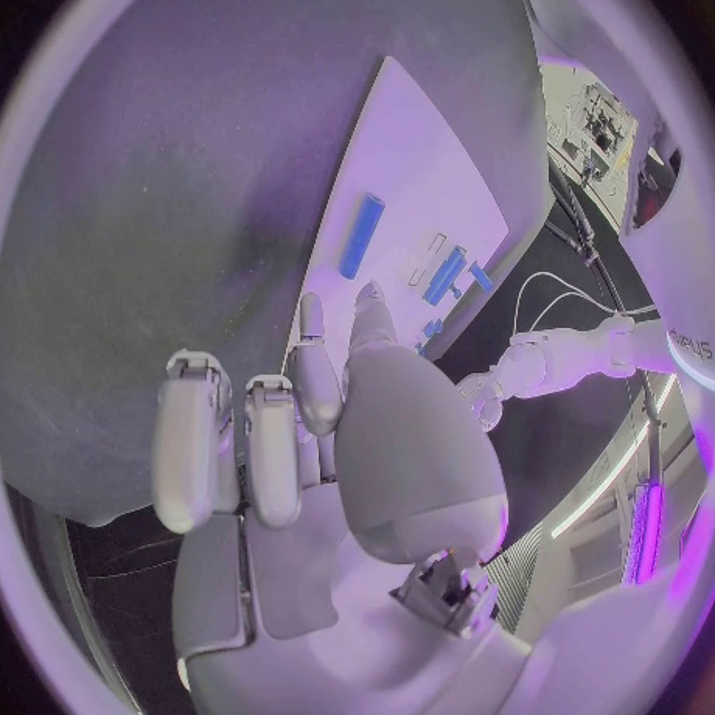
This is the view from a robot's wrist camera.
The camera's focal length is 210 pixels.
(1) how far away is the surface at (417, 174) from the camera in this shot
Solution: about 129 mm
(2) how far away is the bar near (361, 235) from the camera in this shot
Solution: about 127 mm
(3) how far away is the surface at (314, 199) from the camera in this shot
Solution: about 109 mm
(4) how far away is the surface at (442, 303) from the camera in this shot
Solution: about 354 mm
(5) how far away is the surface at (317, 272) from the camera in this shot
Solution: about 147 mm
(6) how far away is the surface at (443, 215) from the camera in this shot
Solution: about 181 mm
